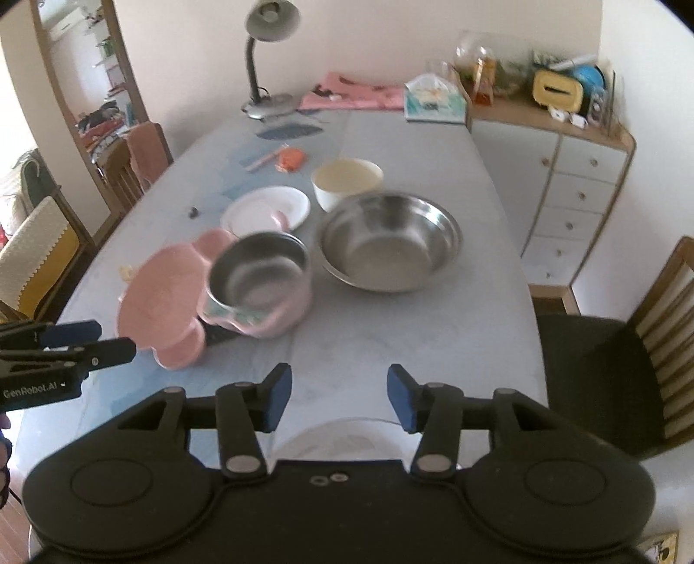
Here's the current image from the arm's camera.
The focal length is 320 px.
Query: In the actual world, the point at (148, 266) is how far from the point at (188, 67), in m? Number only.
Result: 1.028
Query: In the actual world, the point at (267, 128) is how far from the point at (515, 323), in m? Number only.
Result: 0.808
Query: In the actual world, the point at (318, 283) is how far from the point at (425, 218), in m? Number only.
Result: 0.177
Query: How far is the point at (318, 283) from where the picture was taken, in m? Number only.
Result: 0.434
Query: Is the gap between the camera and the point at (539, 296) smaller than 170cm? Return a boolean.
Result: true
